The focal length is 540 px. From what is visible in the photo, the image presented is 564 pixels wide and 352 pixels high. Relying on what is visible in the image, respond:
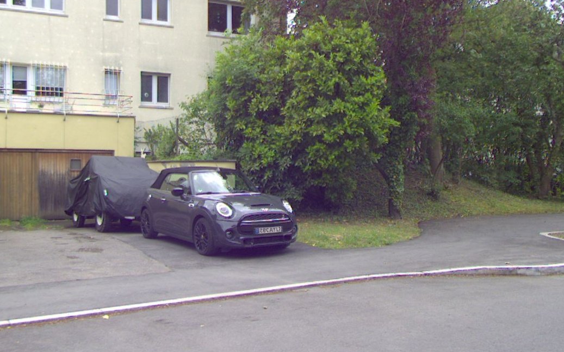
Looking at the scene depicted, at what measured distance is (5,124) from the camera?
14.6 metres

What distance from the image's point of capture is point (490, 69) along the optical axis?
76.2 feet

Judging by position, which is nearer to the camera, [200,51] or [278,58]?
[278,58]

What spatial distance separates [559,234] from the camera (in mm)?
11730

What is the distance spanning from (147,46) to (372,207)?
10041 millimetres

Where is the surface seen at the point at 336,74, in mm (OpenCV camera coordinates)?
(1133, -2128, 11855)

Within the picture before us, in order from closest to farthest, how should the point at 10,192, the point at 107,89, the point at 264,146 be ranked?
the point at 264,146
the point at 10,192
the point at 107,89

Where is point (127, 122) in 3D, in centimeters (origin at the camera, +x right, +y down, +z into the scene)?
(-492, -163, 1650)

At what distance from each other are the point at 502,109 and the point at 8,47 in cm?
1683

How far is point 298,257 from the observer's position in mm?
8388

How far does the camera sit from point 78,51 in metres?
17.7

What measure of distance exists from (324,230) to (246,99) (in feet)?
12.0

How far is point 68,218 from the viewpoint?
15.0m

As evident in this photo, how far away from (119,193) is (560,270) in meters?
8.28

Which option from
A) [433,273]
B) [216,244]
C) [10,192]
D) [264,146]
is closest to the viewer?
[433,273]

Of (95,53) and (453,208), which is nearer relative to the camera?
(453,208)

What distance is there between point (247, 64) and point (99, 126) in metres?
6.17

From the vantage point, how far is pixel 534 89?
22.4m

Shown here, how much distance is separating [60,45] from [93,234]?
9.54m

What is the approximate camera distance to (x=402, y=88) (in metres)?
13.9

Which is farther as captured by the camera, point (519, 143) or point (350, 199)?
point (519, 143)

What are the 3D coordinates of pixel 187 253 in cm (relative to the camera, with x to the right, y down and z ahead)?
(-151, 119, 839)

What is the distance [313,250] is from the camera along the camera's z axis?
8992 mm
